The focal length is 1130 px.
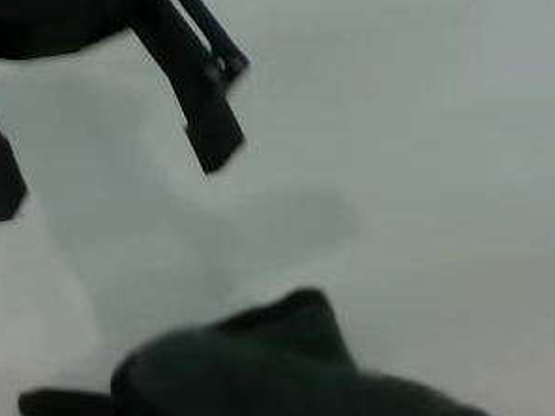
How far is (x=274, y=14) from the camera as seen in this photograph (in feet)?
2.347

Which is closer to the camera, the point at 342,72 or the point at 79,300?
the point at 79,300

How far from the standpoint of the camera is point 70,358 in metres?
0.429

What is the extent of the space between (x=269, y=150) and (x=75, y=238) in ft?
0.385

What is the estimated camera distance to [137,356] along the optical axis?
0.395 meters

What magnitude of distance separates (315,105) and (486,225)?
0.135m

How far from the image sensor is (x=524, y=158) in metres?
0.571

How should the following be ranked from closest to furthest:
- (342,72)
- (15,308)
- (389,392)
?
(389,392)
(15,308)
(342,72)

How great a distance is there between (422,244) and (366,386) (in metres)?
0.129

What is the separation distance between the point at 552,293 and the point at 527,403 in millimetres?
74

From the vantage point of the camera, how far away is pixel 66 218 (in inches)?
20.10

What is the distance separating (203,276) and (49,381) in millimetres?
85

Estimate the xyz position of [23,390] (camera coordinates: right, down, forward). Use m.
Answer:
(-0.092, 0.066, 0.415)

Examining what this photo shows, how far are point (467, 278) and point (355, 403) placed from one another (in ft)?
0.406

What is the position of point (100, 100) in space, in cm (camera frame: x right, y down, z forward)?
(-9.5, -5.8, 60.9)

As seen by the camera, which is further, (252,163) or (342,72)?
(342,72)

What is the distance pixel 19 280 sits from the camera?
47.1cm

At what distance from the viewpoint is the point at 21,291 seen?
46.4cm

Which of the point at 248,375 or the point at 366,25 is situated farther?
the point at 366,25

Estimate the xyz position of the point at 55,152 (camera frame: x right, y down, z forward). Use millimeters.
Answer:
(-110, -27, 561)

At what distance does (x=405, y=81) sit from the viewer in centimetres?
64.1

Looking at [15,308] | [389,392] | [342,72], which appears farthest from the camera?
[342,72]

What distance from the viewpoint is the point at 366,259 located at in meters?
0.489
